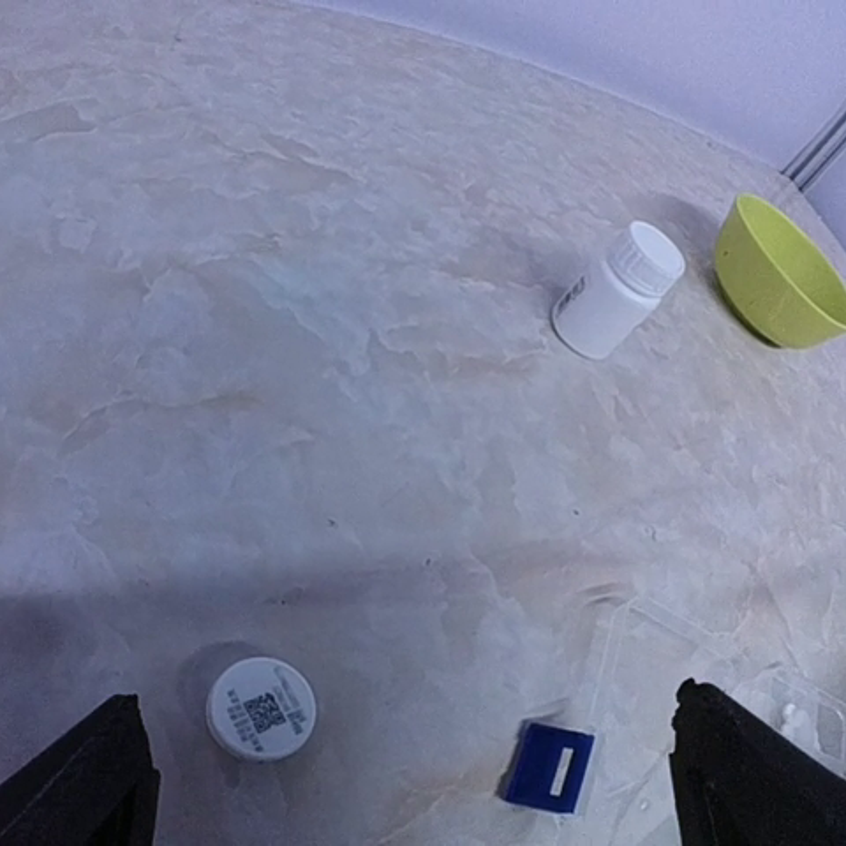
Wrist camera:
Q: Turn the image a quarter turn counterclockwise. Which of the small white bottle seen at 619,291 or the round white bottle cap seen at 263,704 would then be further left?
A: the small white bottle
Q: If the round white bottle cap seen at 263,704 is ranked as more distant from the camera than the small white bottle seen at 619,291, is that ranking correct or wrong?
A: wrong
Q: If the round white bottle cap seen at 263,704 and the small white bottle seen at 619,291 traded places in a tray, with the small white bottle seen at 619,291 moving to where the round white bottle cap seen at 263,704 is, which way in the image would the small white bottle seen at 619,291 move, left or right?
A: left
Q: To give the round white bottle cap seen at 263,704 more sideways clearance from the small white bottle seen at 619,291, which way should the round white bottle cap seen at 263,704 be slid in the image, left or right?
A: left
